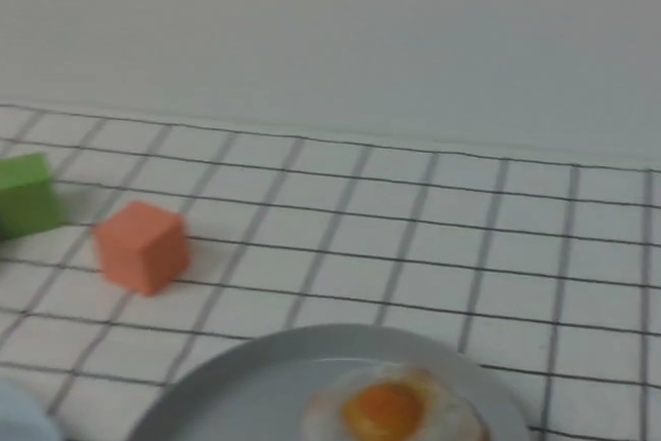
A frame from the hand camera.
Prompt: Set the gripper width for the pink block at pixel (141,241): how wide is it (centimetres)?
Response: Probably around 5.7 cm.

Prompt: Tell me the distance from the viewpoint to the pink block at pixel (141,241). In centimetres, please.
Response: About 51.8 cm from the camera.

